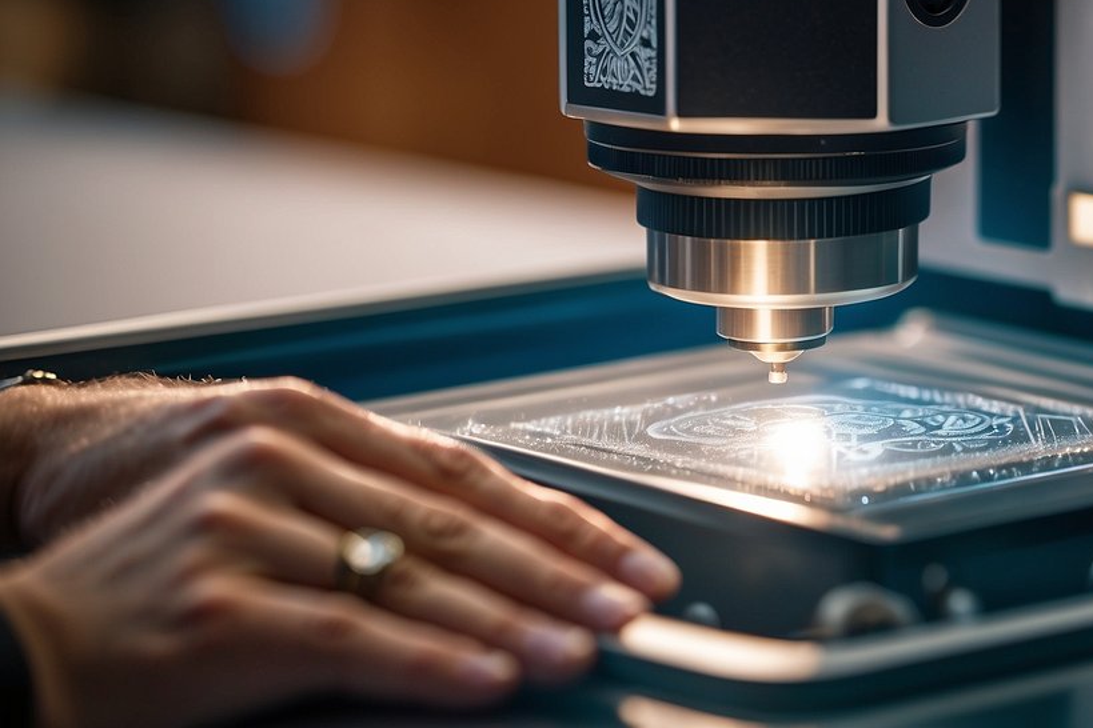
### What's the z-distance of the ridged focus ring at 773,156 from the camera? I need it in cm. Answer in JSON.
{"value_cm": 82.8}

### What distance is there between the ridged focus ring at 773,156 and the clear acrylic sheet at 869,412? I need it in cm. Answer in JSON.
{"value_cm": 10.9}

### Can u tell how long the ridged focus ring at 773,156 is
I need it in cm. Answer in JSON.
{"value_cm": 8.9}

